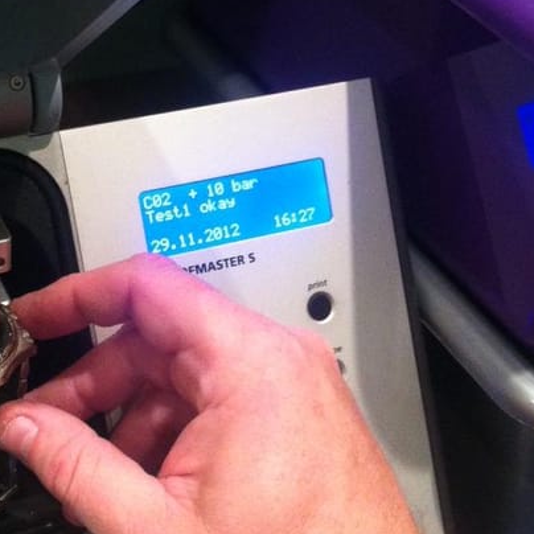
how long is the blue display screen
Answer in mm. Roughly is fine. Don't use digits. Sixty-three millimetres
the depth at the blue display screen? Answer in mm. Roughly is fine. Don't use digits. Five hundred forty-four millimetres
